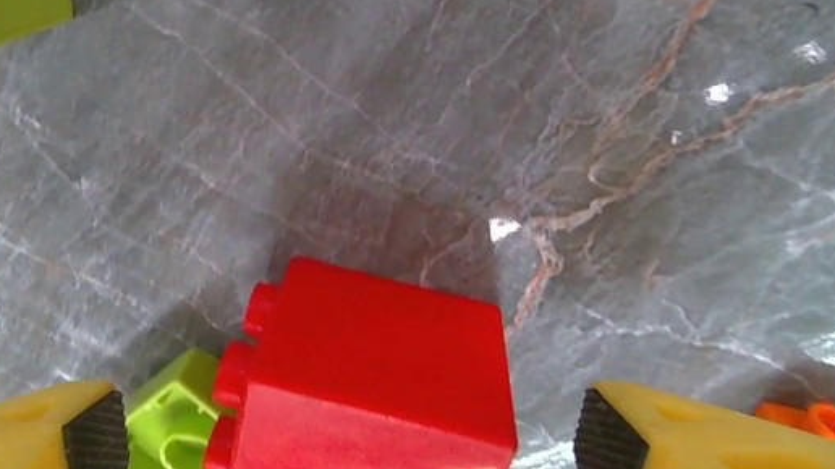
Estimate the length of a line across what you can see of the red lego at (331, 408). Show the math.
True size ≈ 4.3 cm
Edge pixels: (218, 380), (513, 453)
Apparent size = √((513 - 218)² + (453 - 380)²) = 304 px
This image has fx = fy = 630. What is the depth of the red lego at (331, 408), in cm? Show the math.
Depth = focal length · true size / apparent size = 630 · 4.3 / 304 = 8.9 cm
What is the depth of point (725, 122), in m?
0.093
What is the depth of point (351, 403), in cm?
8.6
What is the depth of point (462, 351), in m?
0.098
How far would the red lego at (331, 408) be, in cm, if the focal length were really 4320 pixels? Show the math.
Depth = focal length · true size / apparent size = 4320 · 4.3 / 304 = 61.1 cm
